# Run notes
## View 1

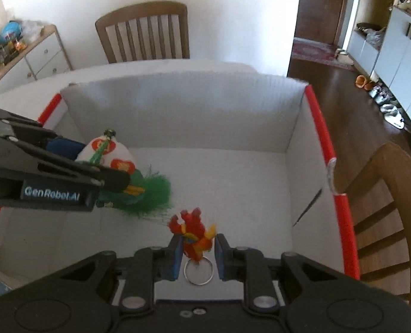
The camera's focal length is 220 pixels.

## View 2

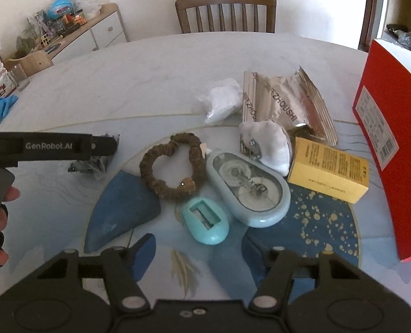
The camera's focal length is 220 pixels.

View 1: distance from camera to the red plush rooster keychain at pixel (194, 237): 14.4 cm
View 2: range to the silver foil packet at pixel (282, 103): 20.2 cm
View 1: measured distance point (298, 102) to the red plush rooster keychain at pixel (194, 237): 16.7 cm
